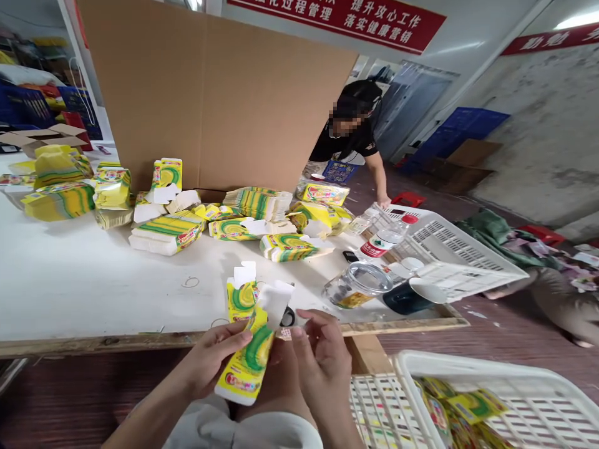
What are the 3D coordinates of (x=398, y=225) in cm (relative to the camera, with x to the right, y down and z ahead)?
(25.7, 0.2, 62.2)

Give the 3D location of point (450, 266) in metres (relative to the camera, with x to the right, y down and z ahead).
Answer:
(0.592, 0.230, 0.996)

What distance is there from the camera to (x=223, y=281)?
441mm

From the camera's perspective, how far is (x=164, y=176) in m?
0.463

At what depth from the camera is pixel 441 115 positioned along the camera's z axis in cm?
525.1

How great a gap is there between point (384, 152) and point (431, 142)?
122.7cm

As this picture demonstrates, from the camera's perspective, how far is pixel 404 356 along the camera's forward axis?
505mm

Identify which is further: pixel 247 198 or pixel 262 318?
pixel 247 198

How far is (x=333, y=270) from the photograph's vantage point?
0.625 meters

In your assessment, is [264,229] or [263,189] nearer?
[264,229]

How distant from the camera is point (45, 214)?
1.187 ft

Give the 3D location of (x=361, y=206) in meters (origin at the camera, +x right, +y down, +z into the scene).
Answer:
(0.790, -0.335, 2.938)

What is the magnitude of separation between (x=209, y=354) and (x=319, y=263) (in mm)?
445

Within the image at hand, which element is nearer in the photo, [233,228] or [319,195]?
[233,228]

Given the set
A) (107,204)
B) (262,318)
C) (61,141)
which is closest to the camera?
(262,318)

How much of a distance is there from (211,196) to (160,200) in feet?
0.747

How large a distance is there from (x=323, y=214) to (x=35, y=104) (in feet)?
12.490

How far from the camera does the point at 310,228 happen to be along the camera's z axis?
0.615 meters

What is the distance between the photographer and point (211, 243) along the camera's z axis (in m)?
0.532

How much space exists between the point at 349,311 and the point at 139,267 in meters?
0.520

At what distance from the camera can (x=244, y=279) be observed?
456mm

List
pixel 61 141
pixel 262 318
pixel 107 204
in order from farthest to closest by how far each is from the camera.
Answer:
pixel 61 141, pixel 107 204, pixel 262 318

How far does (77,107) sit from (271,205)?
10.873 feet
